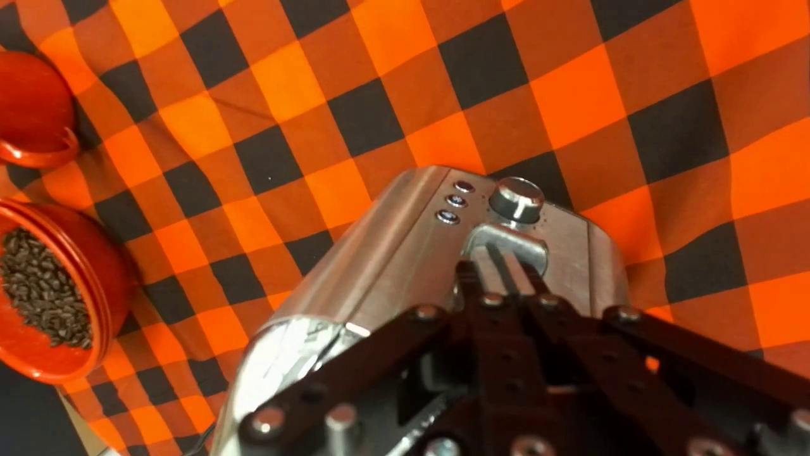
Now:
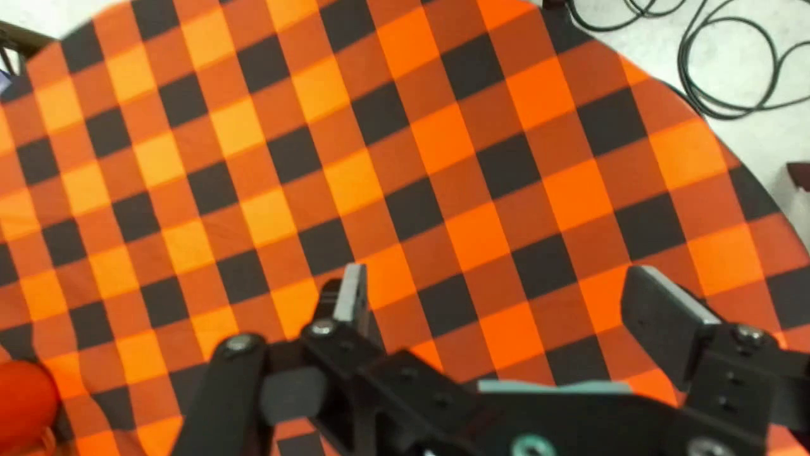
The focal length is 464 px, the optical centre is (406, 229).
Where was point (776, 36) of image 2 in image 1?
out of view
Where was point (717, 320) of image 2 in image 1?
on the gripper
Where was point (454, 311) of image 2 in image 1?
out of view
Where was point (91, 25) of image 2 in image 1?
out of view
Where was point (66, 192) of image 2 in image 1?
out of view
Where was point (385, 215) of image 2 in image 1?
out of view
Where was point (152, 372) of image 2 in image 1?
[160, 44]
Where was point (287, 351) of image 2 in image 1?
on the gripper
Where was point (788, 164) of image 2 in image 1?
out of view
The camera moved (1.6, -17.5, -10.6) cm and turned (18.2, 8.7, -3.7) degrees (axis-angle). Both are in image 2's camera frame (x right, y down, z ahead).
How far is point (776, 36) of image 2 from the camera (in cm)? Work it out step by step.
In image 1: out of view, so can't triangulate
Depth ≈ 96.8 cm
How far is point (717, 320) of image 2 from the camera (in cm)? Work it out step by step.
In image 1: it moves with the camera, so can't triangulate
Depth ≈ 12.2 cm
